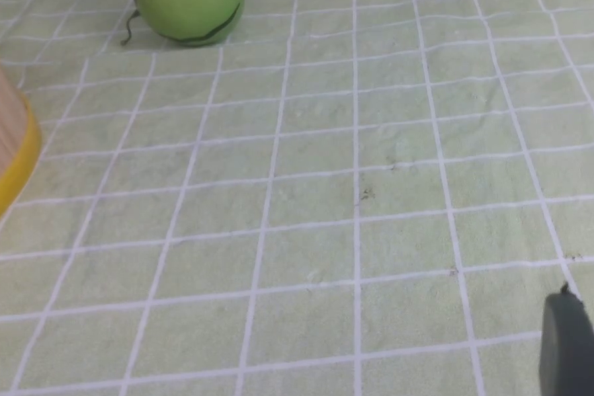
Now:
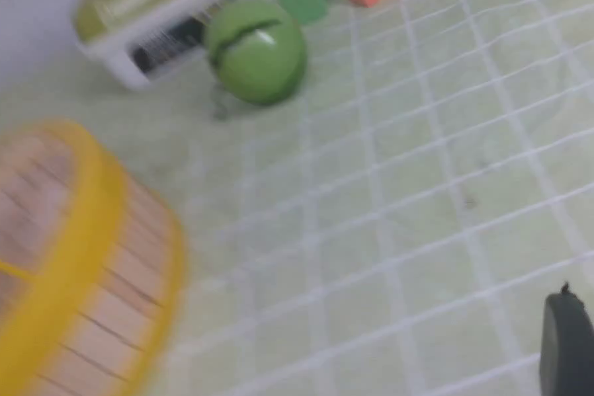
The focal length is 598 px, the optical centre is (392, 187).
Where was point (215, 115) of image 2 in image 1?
[121, 39]
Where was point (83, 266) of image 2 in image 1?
out of view
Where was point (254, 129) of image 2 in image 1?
[162, 64]
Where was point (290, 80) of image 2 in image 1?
[216, 29]
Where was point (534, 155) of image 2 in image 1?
[440, 162]
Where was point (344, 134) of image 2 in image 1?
[256, 93]
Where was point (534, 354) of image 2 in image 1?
[384, 355]
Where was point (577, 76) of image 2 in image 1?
[501, 100]
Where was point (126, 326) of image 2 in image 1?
out of view
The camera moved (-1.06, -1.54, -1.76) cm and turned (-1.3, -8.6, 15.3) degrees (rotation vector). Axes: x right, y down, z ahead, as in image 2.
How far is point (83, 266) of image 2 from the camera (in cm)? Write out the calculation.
Same point in image 1: out of view, so can't triangulate
Depth ≈ 31.2 cm
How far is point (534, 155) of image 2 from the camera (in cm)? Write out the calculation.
Same point in image 1: (440, 162)
Lens distortion: small
With the camera's turn undone = (440, 162) rotated by (1.3, 8.6, -15.3) degrees = (521, 124)
Shift in y = 124 − 155 = -31 px
Pixels from centre = 124 − 187 = -63 px
Depth = (focal length × move down − pixels from centre × move ahead) / shift = (598 × (-1.54) − (-63) × (-1.76)) / (-31) = (-920.92 − 110.88) / (-31) = -1031.8 / (-31) = 33.3 cm
